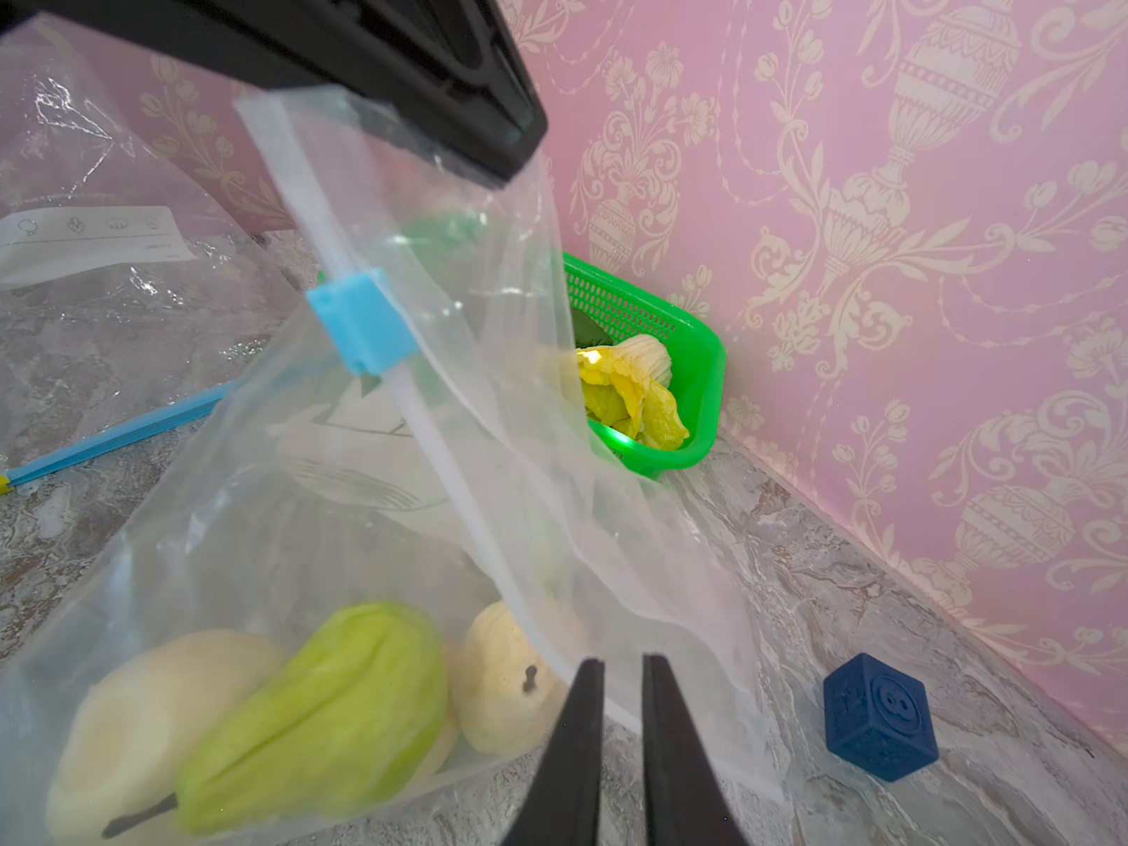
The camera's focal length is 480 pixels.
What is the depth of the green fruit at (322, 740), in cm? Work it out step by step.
Actual size ≈ 6.2 cm
Edges: (267, 683), (381, 801)
Apparent size = sqrt((381 - 267)^2 + (801 - 683)^2) = 164 px
Depth = focal length * actual size / apparent size = 480 * 6.2 / 164 = 18.1 cm
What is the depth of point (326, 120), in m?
0.068
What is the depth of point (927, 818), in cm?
35.3
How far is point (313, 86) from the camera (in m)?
0.072
